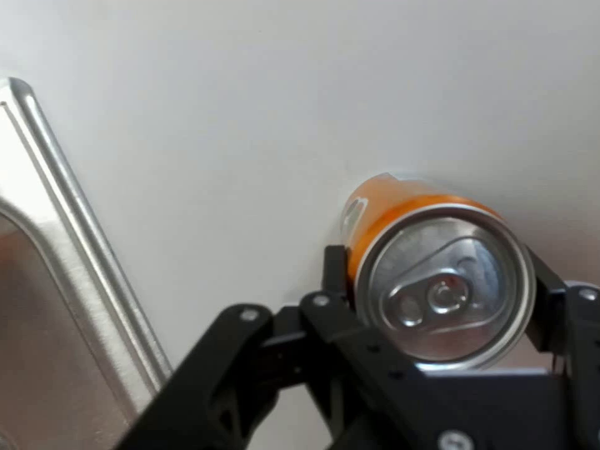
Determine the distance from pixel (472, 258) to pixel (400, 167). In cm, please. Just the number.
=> 9.8
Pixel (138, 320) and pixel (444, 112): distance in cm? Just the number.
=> 19.1
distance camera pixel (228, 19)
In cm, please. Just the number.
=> 22.1
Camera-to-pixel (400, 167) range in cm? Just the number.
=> 22.9
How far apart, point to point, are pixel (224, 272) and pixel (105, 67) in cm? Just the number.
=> 11.4
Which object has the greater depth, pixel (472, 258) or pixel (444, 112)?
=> pixel (444, 112)
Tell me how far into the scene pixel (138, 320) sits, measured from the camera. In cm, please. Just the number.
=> 24.9
